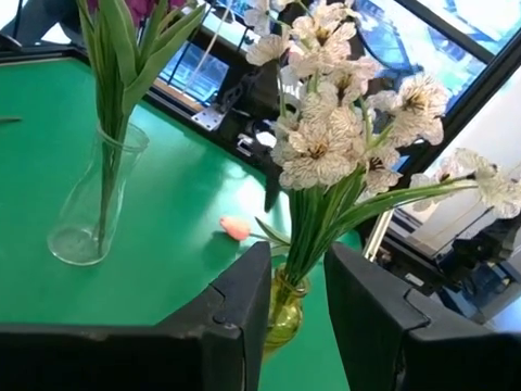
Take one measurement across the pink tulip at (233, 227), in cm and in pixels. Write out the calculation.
Actual span ~ 5.0 cm
Endpoints: (219, 220), (248, 234)
Apparent span = sqrt((248 - 219)**2 + (234 - 220)**2) = 32 px
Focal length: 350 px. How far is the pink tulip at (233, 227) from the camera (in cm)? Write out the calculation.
Depth = focal length * actual span / apparent span = 350 * 5.0 / 32 = 54.7 cm
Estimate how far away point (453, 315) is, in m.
0.064
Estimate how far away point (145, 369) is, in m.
0.036
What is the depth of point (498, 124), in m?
2.825
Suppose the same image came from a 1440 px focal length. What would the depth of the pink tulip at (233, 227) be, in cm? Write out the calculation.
Depth = focal length * actual span / apparent span = 1440 * 5.0 / 32 = 225.0 cm
